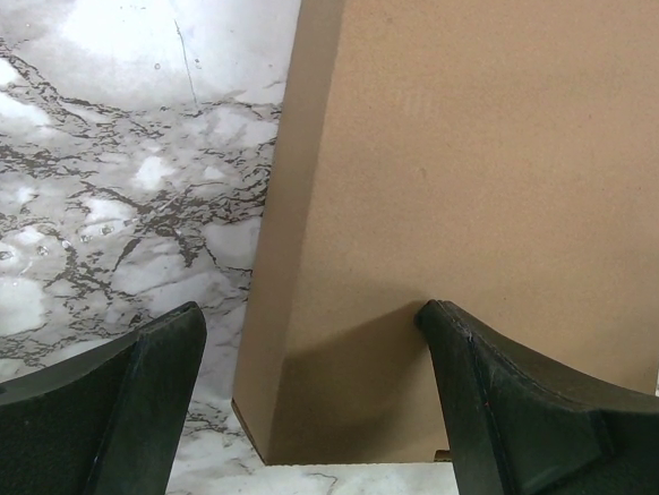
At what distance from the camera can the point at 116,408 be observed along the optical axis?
0.292 feet

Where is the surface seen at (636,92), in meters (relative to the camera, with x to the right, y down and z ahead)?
(0.128, -0.065, 0.182)

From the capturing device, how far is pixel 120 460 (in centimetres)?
9.0

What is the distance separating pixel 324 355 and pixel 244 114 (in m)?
0.108

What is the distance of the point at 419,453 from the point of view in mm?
150

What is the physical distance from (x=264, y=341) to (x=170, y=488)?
83 mm

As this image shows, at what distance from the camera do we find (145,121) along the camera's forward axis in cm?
17.4

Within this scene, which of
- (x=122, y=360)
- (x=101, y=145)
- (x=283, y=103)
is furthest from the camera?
(x=283, y=103)

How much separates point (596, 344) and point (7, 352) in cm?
22.6

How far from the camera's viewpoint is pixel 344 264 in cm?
13.7

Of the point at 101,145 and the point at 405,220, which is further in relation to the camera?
the point at 101,145

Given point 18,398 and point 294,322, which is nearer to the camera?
point 18,398

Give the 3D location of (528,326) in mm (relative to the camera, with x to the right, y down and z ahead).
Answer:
(75, 30, 165)

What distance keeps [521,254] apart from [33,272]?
17.8 centimetres

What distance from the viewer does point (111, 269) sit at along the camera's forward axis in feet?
0.558

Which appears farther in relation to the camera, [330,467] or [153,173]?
[330,467]

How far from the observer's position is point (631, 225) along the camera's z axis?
186 mm

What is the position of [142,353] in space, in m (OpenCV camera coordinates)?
(-0.042, 0.024, 0.100)

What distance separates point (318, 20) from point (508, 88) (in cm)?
7.3

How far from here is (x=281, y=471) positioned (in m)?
0.197

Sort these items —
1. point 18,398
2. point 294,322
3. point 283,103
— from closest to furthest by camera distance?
point 18,398
point 294,322
point 283,103

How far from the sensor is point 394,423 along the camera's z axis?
0.478 feet

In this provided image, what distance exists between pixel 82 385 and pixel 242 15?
16.3 centimetres
